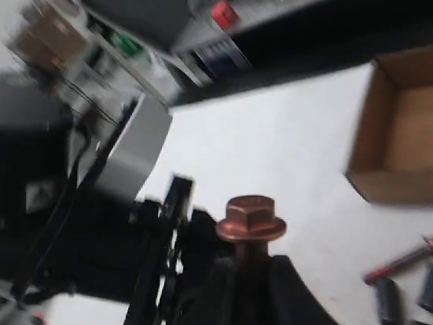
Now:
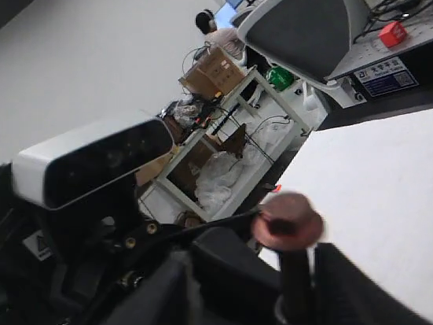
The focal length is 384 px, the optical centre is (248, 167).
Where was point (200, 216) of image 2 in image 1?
hidden
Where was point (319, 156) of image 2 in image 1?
[166, 133]
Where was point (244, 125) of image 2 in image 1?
[93, 96]
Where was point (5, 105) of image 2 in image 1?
out of view
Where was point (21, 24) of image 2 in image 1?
out of view
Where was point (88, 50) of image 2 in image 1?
out of view
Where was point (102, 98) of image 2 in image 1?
out of view
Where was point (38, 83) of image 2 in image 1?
out of view
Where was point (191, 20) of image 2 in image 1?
out of view
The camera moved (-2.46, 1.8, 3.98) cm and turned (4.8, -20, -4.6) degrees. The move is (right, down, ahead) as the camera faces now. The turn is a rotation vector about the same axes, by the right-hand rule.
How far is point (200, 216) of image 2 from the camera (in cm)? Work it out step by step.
Match in image 1: hidden, so can't triangulate
Depth by eye: about 244.9 cm
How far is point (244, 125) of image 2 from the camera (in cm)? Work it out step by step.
Match in image 1: (93, 96)
Lens distortion: small
Corrected for the turn = (93, 96) rotated by (-4.8, 20, 4.6) degrees = (240, 127)
Parallax in x = 240 - 244 = -4 px, too small to triangulate
Depth by eye: about 301.0 cm
